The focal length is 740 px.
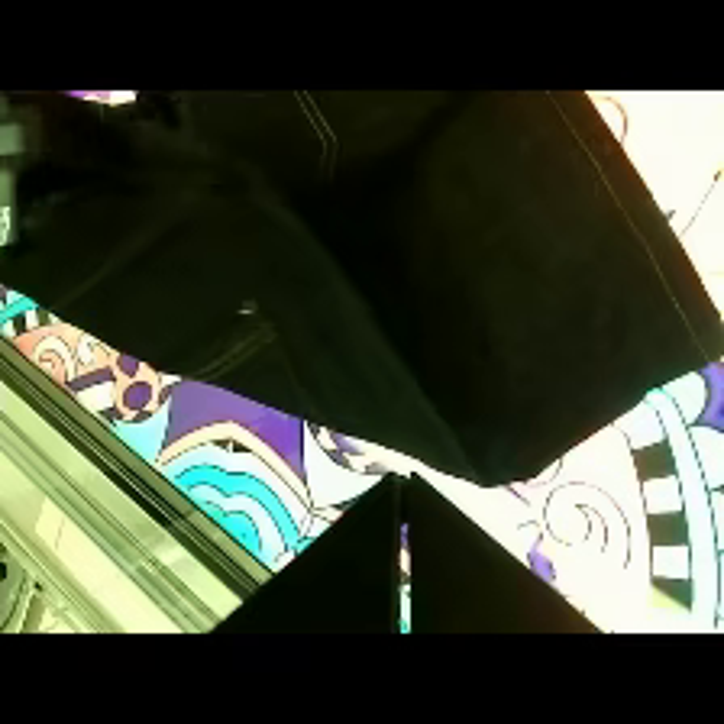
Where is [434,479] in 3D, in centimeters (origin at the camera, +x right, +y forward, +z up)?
(7.2, 44.9, -4.7)

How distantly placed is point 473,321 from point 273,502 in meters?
0.187

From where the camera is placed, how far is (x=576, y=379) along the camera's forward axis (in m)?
0.394

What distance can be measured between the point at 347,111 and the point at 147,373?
0.782 feet

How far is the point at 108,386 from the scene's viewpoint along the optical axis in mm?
582

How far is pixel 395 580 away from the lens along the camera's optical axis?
140 mm

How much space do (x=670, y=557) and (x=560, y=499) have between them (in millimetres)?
61

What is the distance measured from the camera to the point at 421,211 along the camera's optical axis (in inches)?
17.54

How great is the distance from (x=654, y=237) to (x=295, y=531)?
0.929 feet

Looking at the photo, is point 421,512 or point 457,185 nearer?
point 421,512

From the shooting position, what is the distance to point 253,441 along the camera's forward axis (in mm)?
514

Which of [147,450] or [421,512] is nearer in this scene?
[421,512]

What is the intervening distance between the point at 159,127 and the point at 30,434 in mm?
286

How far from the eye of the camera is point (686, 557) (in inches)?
14.97

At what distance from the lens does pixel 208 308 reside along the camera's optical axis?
51.2 centimetres

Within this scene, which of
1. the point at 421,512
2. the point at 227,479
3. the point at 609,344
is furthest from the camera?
the point at 227,479

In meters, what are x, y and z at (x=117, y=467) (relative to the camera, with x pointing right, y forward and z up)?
(-0.157, 0.585, -0.052)

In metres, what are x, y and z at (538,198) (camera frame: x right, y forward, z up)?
(0.121, 0.404, 0.111)

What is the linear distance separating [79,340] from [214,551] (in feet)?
0.665

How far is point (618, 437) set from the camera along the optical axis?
1.282ft

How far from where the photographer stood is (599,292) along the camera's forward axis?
0.386 m

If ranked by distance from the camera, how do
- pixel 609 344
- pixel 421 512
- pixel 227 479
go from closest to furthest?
1. pixel 421 512
2. pixel 609 344
3. pixel 227 479

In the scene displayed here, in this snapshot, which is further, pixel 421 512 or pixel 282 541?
pixel 282 541
